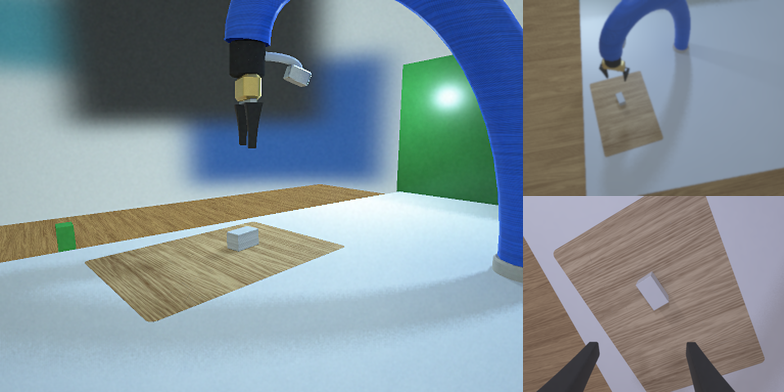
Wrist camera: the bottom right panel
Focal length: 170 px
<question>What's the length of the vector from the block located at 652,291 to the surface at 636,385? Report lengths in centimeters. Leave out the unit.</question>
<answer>25.1</answer>
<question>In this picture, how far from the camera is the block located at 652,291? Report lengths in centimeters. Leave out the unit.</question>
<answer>27.9</answer>
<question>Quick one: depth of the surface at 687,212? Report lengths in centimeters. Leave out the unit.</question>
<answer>26.4</answer>
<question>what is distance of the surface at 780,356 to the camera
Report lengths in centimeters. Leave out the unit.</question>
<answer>34.5</answer>
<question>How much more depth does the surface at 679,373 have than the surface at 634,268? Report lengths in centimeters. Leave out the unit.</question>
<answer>7.7</answer>
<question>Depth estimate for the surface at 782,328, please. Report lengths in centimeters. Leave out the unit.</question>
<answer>32.3</answer>
